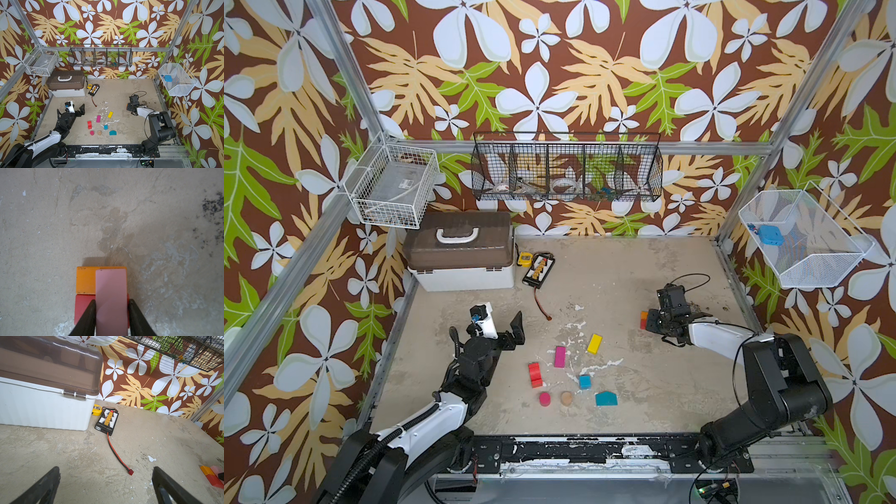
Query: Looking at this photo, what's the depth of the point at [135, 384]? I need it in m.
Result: 0.550 m.
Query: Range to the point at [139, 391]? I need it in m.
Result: 0.580 m.
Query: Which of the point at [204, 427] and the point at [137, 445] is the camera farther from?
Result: The point at [204, 427].
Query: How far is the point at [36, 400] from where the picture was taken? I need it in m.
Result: 0.208 m.
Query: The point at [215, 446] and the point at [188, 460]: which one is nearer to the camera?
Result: The point at [188, 460].
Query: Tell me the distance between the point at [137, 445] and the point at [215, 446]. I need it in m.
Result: 0.501 m.
